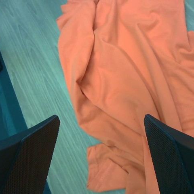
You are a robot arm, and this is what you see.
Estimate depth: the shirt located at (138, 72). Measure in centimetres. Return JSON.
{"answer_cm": 30.7}

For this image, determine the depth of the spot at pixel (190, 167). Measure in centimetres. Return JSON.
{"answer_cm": 6.6}

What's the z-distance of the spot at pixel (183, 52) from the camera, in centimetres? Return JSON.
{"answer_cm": 27.6}

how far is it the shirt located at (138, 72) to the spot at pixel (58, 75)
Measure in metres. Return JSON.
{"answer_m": 0.203}

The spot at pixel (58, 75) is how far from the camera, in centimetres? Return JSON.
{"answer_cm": 40.5}

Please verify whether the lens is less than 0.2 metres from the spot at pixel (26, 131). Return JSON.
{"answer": true}

